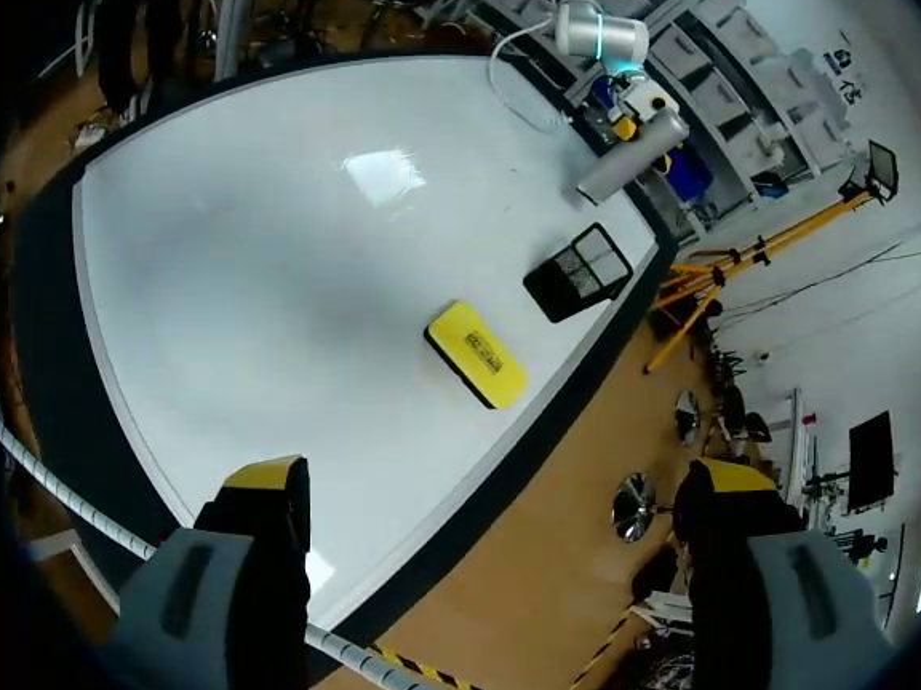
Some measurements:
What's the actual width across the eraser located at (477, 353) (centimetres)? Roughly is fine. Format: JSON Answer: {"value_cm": 5}
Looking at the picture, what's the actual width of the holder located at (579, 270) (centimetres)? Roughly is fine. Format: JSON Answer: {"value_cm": 7}
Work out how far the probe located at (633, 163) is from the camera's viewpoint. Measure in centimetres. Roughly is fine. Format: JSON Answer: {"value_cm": 40}
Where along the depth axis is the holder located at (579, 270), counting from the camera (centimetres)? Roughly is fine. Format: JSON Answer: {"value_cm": 36}
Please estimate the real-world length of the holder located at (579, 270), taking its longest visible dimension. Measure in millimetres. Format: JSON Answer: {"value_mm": 123}
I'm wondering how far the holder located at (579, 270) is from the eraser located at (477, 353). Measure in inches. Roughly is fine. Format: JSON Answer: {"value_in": 6}
